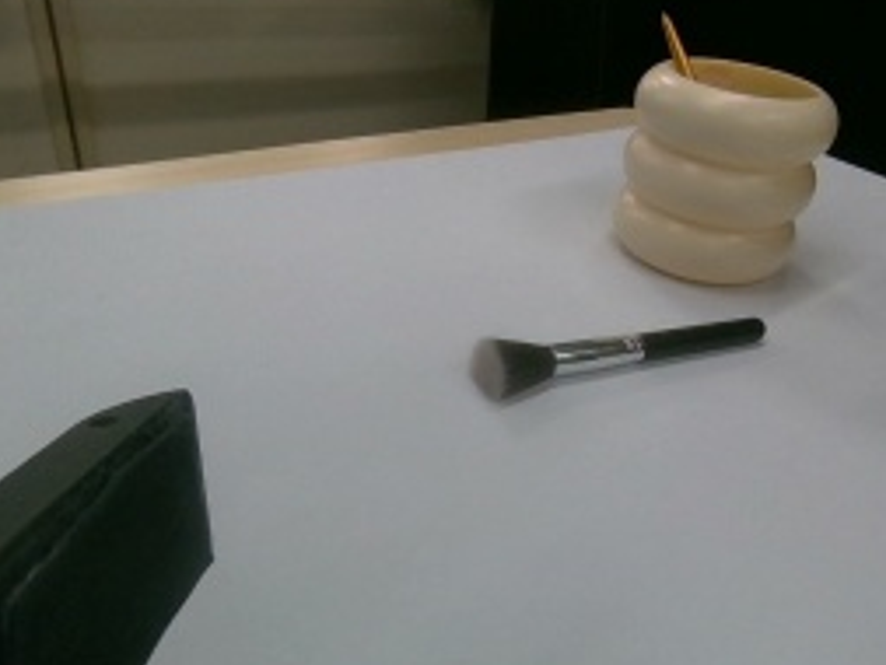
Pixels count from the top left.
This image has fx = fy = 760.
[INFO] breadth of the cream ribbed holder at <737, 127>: 9.8 cm
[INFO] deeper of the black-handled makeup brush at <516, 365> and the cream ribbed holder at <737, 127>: the cream ribbed holder
